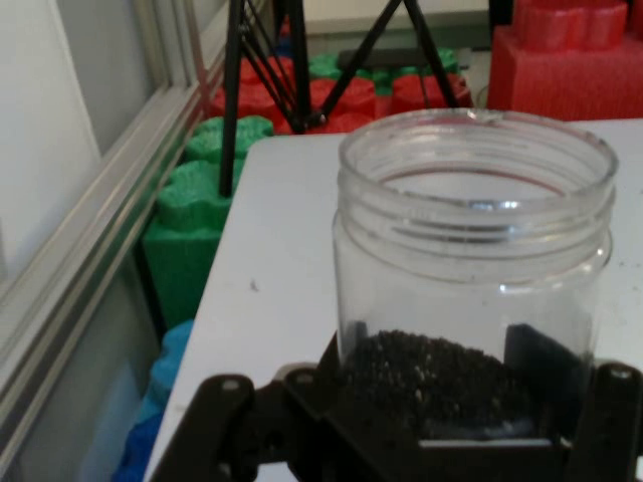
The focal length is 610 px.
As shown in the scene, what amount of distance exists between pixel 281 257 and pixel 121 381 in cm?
41.6

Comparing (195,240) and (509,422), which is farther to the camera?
(195,240)

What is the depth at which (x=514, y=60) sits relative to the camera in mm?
746

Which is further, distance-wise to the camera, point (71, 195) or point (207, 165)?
point (207, 165)

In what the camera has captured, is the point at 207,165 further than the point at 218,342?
Yes

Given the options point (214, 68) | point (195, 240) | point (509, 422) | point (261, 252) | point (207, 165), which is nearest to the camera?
point (509, 422)

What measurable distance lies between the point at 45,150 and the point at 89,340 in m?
0.23

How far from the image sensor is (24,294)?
1.667 feet

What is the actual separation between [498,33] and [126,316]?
0.64 meters

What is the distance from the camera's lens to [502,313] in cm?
11.7

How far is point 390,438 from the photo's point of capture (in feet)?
0.36

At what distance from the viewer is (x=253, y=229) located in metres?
0.56

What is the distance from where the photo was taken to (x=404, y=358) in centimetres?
12.8

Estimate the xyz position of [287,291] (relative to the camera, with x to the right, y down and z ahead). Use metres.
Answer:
(-0.026, 0.040, 0.475)

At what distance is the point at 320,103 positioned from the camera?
3.133 ft

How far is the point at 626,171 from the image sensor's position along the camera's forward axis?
0.60 m

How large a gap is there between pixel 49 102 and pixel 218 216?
21.7 centimetres

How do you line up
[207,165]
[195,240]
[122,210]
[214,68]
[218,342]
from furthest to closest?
[214,68], [207,165], [195,240], [122,210], [218,342]

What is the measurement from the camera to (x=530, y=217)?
0.11 metres

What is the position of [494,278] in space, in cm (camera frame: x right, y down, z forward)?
(3.3, 0.7, 11.4)

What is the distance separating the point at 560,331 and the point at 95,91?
0.76 m

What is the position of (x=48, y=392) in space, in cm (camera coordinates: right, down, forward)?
(-21.2, 11.7, 47.7)

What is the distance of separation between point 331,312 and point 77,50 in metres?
0.50
